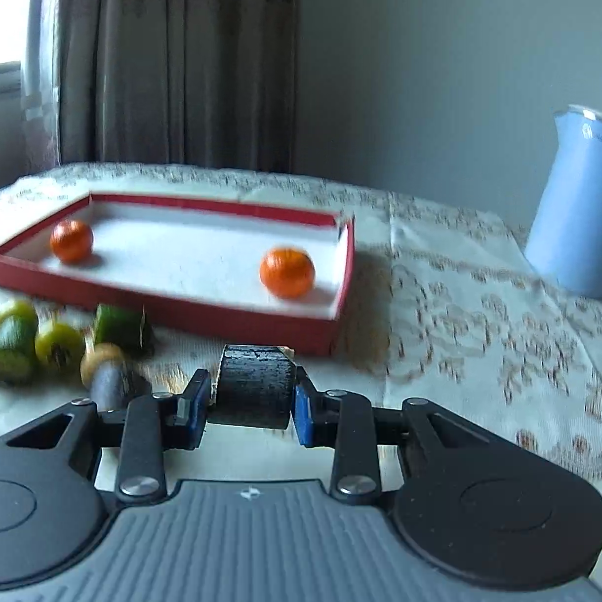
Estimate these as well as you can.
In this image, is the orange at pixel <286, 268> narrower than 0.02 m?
Nope.
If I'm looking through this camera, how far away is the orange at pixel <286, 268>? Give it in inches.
It's roughly 11 in from the lens.
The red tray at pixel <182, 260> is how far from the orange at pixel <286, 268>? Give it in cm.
Looks like 11 cm.
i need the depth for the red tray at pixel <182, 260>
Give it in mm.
Its depth is about 349 mm.
